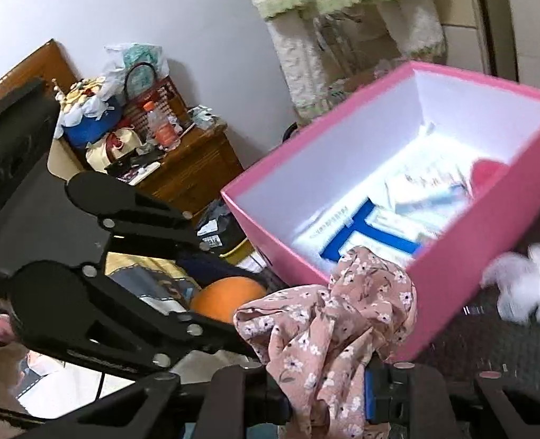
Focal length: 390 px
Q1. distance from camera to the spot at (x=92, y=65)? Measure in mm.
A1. 1278mm, roughly.

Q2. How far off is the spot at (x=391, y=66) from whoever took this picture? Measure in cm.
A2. That's 118.8cm.

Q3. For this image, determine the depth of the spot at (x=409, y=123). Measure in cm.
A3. Estimated at 47.4cm.

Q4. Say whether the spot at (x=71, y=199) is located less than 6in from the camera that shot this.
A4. nope

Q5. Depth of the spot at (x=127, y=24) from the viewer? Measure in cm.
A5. I'd say 128.1cm.

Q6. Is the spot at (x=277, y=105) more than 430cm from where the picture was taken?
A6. nope

